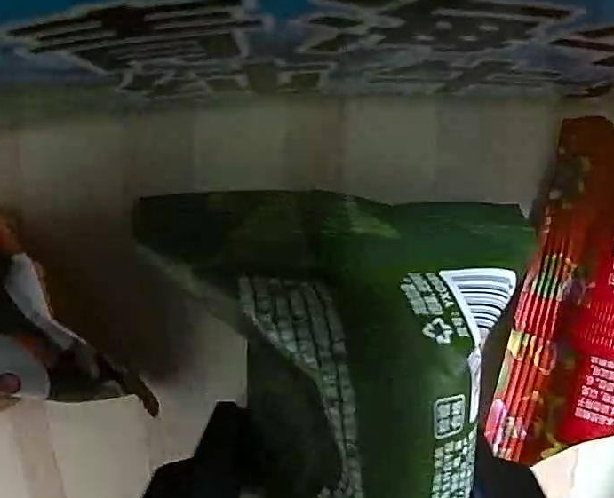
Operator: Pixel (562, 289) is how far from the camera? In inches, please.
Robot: around 4.0 in
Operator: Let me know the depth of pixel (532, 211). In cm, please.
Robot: around 10.5 cm
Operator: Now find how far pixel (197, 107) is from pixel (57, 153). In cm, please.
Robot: around 3.0 cm
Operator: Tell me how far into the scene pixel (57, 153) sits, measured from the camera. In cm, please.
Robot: around 9.9 cm
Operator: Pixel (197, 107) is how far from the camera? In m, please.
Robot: around 0.100 m
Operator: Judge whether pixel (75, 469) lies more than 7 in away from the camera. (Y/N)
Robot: N
